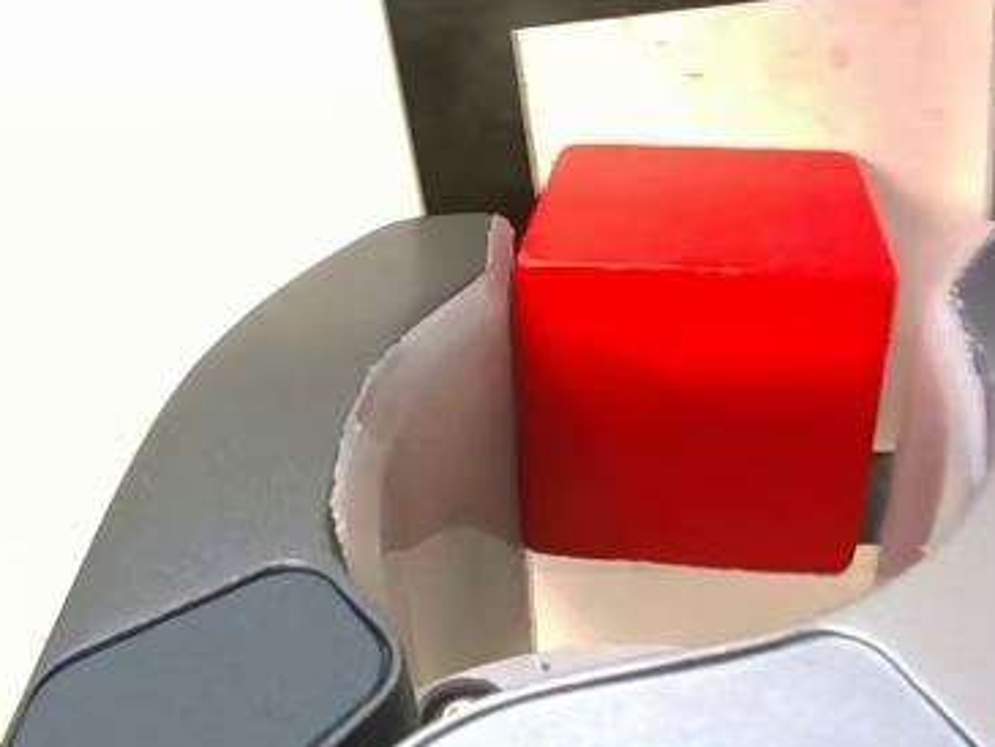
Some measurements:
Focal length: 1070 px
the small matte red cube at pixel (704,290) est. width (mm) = 39
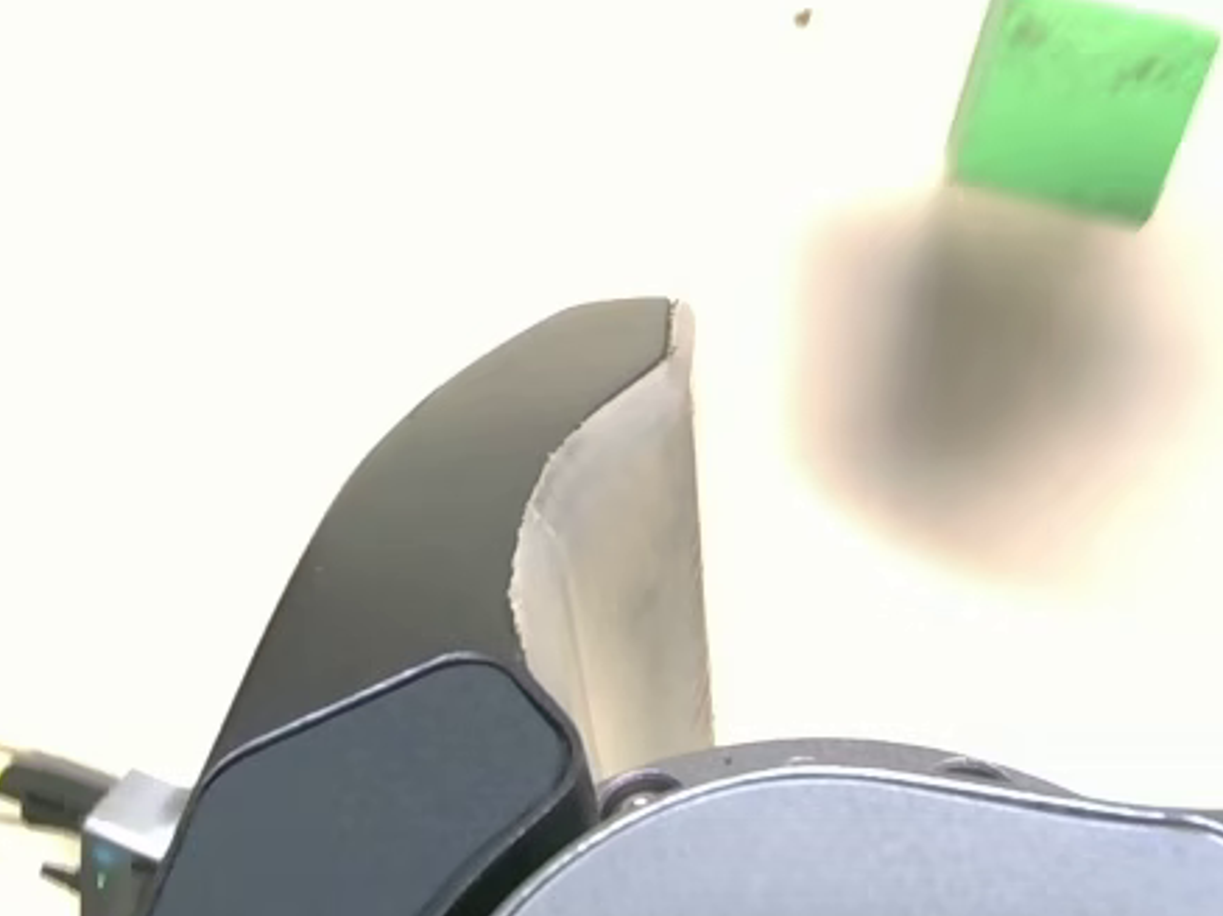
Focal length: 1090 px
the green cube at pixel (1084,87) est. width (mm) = 44
